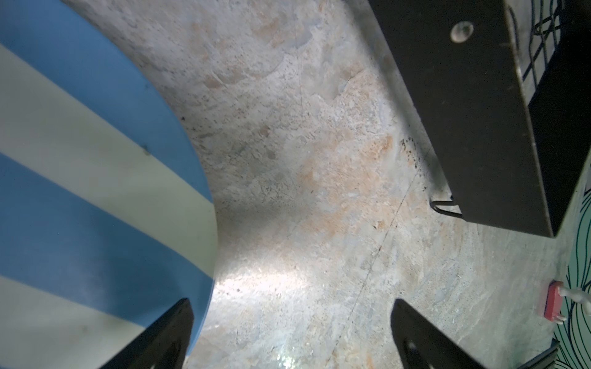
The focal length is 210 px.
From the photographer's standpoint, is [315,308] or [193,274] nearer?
[193,274]

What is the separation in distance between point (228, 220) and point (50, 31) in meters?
0.094

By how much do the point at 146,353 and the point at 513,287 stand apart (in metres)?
0.492

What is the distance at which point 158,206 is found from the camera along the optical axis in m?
0.096

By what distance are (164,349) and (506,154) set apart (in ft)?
0.619

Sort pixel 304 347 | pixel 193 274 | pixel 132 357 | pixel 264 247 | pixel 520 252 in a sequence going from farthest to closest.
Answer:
pixel 520 252 → pixel 304 347 → pixel 264 247 → pixel 193 274 → pixel 132 357

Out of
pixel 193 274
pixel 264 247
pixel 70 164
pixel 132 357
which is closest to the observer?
pixel 132 357

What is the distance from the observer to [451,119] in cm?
12.7

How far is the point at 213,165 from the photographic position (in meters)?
0.109

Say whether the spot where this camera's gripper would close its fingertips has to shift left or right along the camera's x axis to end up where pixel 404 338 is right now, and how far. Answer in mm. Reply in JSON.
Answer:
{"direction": "right", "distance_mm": 46}

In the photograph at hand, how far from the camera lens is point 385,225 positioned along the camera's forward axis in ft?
0.575

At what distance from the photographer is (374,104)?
0.156m

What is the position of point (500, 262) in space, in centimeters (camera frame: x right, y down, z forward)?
(30.2, 9.8, 29.9)

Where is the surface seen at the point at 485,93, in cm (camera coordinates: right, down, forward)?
(9.9, -4.6, 10.5)

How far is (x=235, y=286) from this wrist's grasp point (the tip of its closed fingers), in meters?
0.042

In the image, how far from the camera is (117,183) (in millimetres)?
89

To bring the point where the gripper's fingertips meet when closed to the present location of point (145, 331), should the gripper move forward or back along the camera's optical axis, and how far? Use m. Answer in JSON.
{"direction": "back", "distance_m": 0.022}

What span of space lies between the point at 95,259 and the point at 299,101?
12.3 cm

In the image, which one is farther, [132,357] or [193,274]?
[193,274]

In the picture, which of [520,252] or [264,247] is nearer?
[264,247]

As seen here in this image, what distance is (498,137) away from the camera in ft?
0.380

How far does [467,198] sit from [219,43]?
19.7 cm

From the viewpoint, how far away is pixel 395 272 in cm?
18.8

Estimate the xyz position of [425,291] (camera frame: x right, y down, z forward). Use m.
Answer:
(0.139, 0.100, 0.215)

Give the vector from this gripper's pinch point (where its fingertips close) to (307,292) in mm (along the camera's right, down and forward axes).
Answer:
(12, 17, 51)

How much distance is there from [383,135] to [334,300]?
0.125 meters

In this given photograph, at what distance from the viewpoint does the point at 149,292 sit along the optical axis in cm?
9.6
